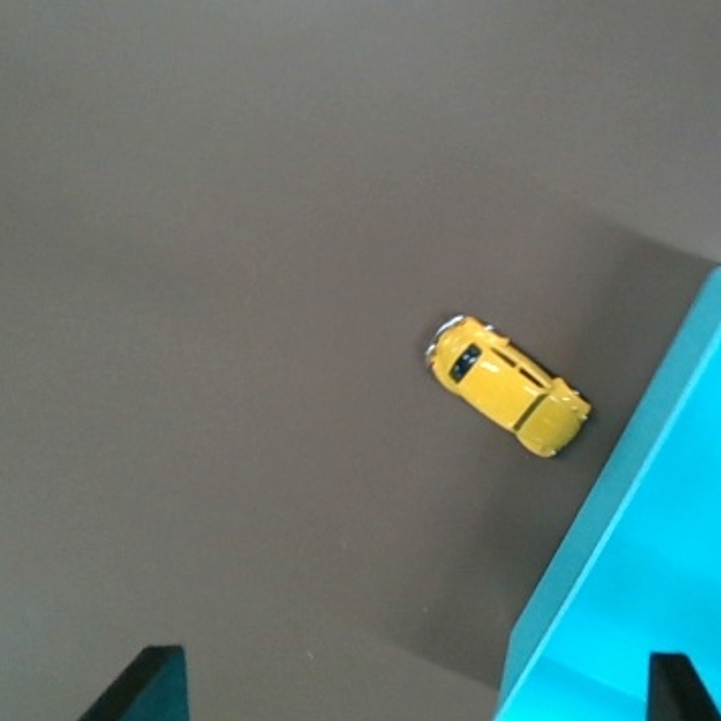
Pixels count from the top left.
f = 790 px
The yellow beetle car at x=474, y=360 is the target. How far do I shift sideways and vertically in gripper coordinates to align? 1.3 centimeters right, 3.7 centimeters up
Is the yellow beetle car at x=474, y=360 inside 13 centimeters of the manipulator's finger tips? Nope
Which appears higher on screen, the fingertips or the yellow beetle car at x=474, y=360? The yellow beetle car at x=474, y=360
